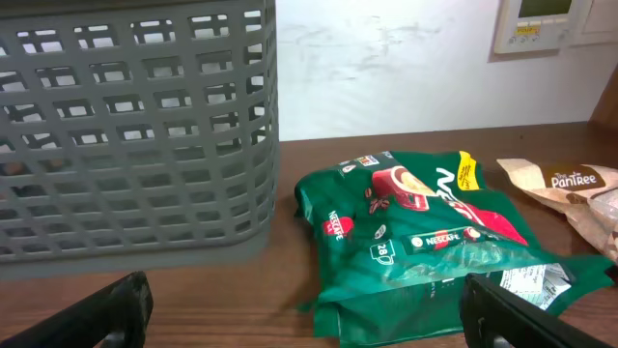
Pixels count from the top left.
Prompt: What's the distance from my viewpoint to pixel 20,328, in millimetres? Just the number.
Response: 289

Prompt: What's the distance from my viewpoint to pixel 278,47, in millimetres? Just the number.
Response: 545

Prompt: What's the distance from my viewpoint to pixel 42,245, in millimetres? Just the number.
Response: 329

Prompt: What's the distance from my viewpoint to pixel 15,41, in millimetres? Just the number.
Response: 197

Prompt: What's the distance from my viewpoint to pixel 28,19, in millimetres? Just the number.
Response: 191

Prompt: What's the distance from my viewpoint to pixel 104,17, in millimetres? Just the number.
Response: 195

